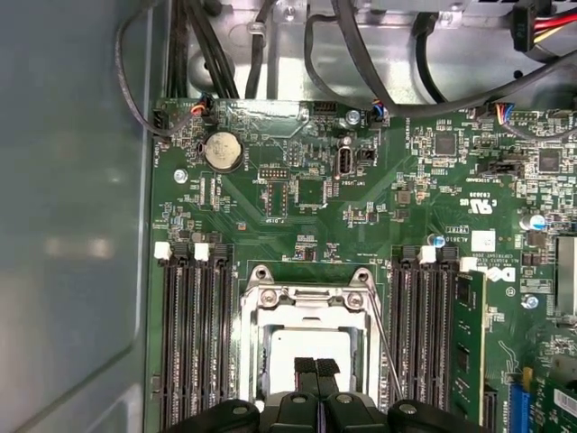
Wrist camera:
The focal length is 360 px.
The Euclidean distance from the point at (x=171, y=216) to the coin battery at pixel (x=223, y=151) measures 46 millimeters.
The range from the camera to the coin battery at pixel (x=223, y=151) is 192 millimeters.
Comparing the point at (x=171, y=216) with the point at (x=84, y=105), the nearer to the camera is the point at (x=84, y=105).
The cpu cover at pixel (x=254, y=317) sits 193 millimeters from the camera.
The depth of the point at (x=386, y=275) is 196 millimeters.
